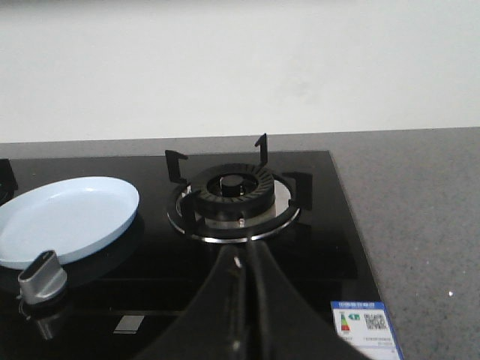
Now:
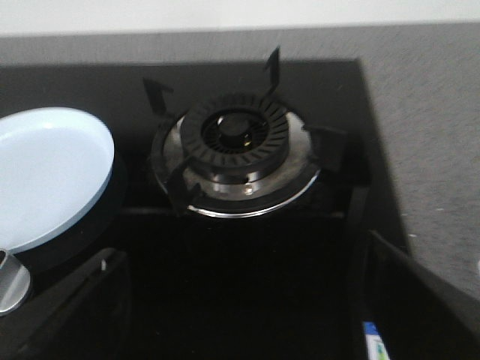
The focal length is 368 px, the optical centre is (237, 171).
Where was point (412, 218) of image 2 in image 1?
[371, 243]
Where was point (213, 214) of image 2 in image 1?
[213, 241]
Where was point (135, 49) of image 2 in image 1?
[156, 147]
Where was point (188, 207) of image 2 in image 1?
[194, 236]
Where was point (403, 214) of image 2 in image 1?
[363, 240]
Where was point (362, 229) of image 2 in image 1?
[331, 248]
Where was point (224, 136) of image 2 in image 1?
[224, 187]
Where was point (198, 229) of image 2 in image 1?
[202, 250]
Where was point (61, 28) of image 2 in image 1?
[99, 136]
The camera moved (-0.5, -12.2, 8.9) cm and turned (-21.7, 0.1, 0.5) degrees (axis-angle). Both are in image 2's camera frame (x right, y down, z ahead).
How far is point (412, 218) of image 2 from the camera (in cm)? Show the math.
Same point in image 1: (371, 243)
Lens distortion: small
Without the rotation = (371, 243) rotated by (21.7, -0.1, -0.5) degrees = (370, 101)
Shift in y = 101 - 218 = -117 px
Pixels from centre = 101 - 171 = -70 px
Depth = (focal length * move down - pixels from centre * move ahead) / shift = (368 * (-12.2) - (-70) * 8.9) / (-117) = (-4489.6 - (-623)) / (-117) = -3866.6 / (-117) = 33.0 cm
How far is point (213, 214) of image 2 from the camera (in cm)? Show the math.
Same point in image 1: (213, 241)
Lens distortion: small
Without the rotation = (213, 241) rotated by (21.7, -0.1, -0.5) degrees = (212, 100)
Shift in y = 100 - 214 = -114 px
Pixels from centre = 100 - 171 = -71 px
Depth = (focal length * move down - pixels from centre * move ahead) / shift = (368 * (-12.2) - (-71) * 8.9) / (-114) = (-4489.6 - (-631.9)) / (-114) = -3857.7 / (-114) = 33.8 cm
